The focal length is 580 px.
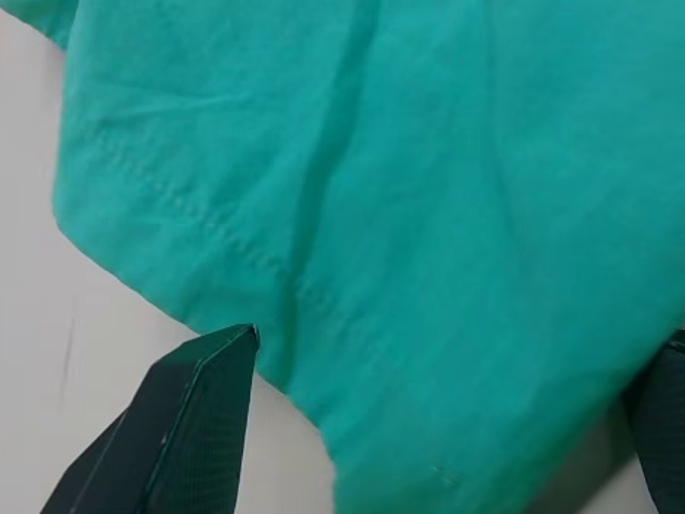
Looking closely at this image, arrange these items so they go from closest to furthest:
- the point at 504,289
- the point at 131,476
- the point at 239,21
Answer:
the point at 131,476
the point at 504,289
the point at 239,21

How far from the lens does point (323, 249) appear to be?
112 mm

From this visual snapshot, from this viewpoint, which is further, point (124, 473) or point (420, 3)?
point (420, 3)

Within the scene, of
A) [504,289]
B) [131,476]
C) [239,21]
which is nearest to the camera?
[131,476]

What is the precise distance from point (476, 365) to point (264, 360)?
0.046 metres

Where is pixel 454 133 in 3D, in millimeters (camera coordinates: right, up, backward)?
(19, 21, -100)

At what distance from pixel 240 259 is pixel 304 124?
2.9 cm

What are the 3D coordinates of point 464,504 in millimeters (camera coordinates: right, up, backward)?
(18, -37, -83)

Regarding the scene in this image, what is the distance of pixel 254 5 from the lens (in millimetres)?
126

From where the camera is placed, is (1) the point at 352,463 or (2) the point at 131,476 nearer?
(2) the point at 131,476

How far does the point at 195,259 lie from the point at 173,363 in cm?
4.3

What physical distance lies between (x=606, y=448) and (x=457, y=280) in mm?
35

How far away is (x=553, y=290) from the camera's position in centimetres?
7.8

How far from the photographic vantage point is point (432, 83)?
103 millimetres

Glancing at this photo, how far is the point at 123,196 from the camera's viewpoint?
130mm

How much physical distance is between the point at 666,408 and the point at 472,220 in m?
0.040

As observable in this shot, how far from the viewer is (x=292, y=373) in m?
0.114

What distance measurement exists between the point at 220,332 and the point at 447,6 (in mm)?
69

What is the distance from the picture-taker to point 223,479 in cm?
8.0

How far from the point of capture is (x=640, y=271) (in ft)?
0.241

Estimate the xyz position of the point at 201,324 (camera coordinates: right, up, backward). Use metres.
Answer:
(-0.029, -0.014, -0.120)

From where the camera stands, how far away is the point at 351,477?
101 mm

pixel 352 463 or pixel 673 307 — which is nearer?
pixel 673 307
